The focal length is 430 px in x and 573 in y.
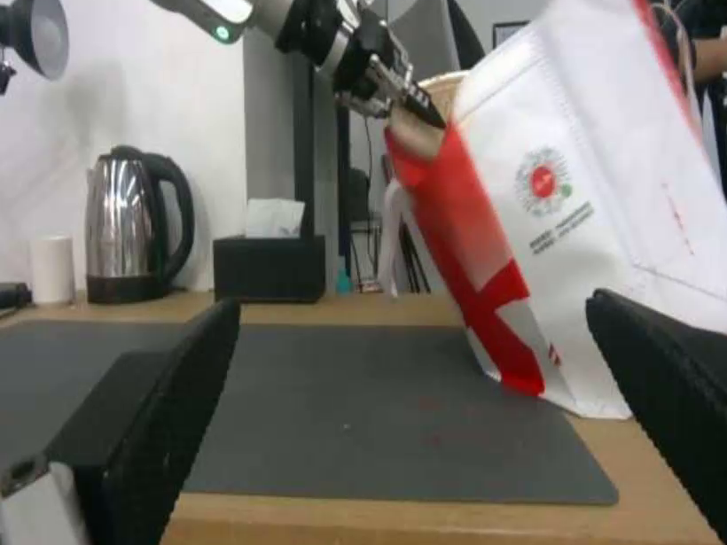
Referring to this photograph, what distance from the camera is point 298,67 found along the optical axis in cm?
102.8

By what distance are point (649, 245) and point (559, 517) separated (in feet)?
0.663

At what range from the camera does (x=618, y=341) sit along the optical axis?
108 millimetres

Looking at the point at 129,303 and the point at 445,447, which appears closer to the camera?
the point at 445,447

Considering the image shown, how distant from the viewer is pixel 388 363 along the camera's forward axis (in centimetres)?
53.3

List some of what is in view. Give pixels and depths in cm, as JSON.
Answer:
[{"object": "dark mat", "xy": [305, 405], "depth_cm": 42.9}]

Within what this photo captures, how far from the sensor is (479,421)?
387mm

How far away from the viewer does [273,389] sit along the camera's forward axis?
0.464 metres

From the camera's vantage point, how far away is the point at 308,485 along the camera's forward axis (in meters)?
0.307

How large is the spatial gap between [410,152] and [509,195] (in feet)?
0.342

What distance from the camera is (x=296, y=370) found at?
513 mm

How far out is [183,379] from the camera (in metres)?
0.093

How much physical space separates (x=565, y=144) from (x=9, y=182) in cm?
119.7

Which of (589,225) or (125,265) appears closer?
(589,225)

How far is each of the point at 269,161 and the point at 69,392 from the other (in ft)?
2.138

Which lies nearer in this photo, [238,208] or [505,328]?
[505,328]

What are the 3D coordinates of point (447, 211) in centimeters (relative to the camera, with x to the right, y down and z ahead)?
(8.4, -4.5, 42.3)

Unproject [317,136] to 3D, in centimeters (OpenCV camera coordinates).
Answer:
(-13.0, -29.8, 126.5)
